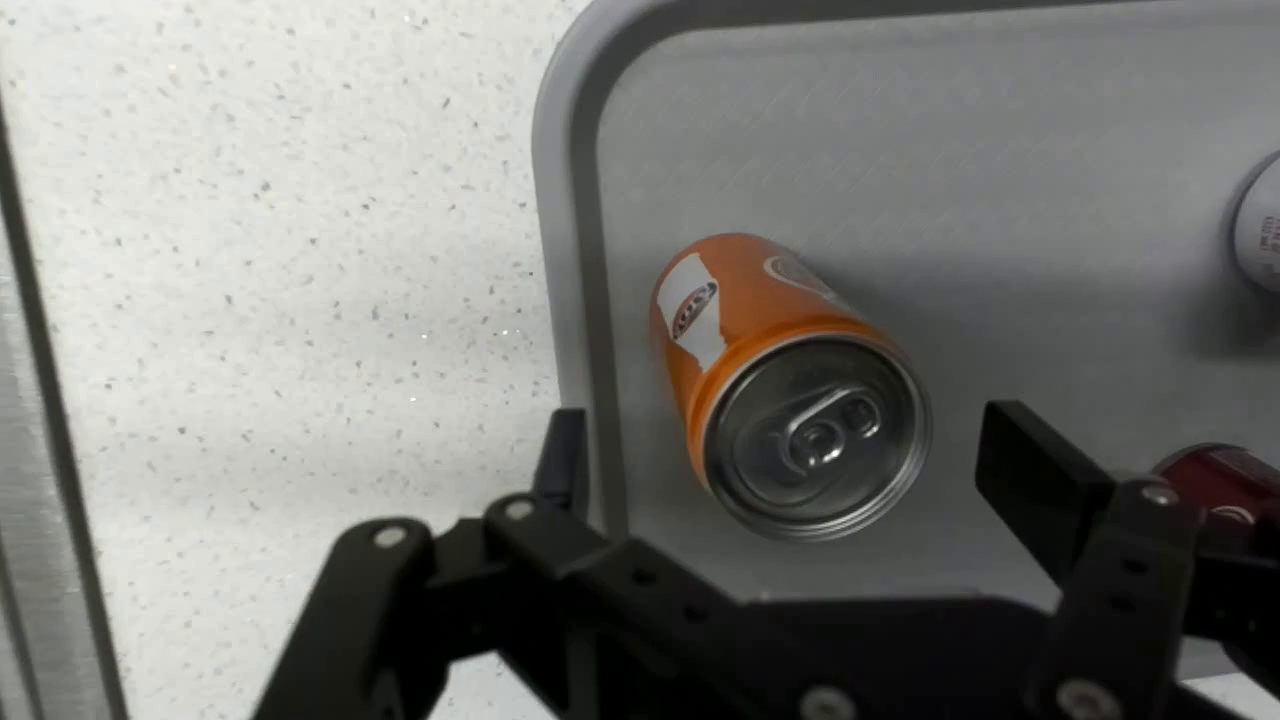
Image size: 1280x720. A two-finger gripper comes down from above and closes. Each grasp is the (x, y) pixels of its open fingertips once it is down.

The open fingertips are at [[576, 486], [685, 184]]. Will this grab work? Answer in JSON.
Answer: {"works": false, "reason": "slips"}

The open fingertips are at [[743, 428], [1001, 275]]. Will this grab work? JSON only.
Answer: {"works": false, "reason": "finger_hits_object"}

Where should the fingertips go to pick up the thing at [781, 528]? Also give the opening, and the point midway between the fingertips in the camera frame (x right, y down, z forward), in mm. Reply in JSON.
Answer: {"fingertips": [[661, 466], [907, 306]], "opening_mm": 78, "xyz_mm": [36, 10, 195]}

